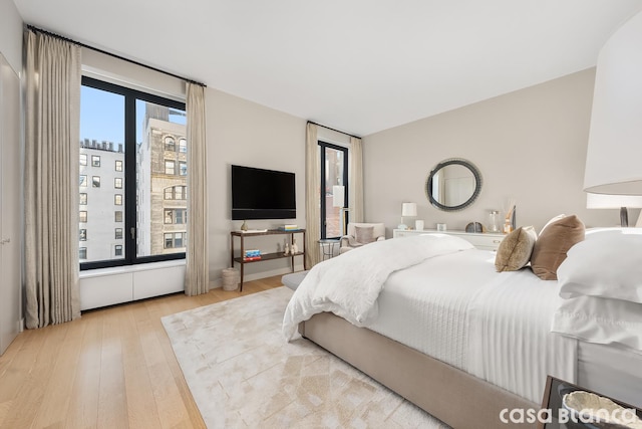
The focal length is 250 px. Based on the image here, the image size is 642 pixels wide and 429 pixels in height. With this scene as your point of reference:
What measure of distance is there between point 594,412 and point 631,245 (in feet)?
2.27

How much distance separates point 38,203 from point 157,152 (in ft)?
4.40

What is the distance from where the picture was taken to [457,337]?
122cm

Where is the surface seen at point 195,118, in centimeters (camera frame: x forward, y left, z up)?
(334, 167, 128)

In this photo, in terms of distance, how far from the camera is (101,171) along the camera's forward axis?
2984mm

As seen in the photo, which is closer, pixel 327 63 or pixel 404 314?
pixel 404 314

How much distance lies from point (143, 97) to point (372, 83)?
9.82 ft

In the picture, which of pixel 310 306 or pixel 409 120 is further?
pixel 409 120

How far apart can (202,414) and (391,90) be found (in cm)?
400

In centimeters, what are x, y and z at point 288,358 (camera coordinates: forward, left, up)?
(188, 24, -107)

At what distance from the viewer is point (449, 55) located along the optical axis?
9.14 ft

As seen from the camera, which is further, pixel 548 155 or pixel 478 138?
pixel 478 138

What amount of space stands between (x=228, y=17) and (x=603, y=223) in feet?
15.5

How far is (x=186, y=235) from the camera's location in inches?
135

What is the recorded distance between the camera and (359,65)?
118 inches

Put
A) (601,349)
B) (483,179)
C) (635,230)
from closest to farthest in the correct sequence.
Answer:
(601,349) < (635,230) < (483,179)

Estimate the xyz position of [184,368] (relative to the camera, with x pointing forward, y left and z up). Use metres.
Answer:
(1.78, 0.97, -1.09)

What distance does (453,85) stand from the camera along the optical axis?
3.46 metres

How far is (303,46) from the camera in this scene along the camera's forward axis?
265cm

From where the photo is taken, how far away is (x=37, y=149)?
93.6 inches

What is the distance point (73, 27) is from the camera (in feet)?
7.97

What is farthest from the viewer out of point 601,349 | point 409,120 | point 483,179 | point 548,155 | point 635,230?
point 409,120

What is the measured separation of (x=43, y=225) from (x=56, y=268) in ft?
1.43
